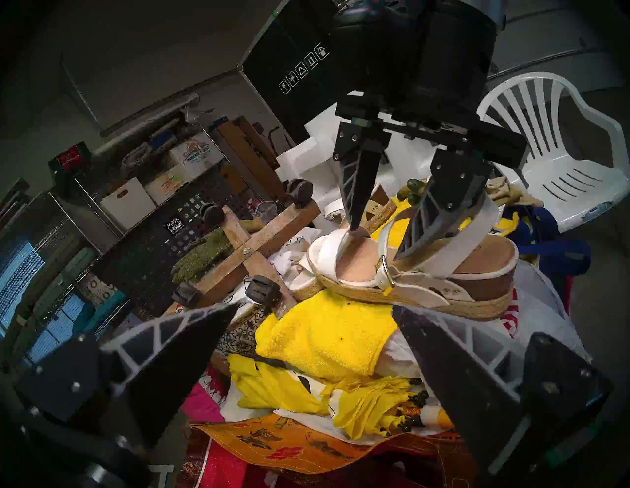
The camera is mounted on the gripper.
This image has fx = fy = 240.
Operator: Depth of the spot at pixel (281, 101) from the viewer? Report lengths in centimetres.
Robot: 144.3 centimetres
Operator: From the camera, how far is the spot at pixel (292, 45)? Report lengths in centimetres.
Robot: 113.8 centimetres
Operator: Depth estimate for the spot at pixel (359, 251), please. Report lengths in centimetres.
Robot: 31.3 centimetres
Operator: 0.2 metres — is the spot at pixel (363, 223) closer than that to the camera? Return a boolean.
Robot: False
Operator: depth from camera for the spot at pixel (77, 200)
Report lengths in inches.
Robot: 69.1 inches
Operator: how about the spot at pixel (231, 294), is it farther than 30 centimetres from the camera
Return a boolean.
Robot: True
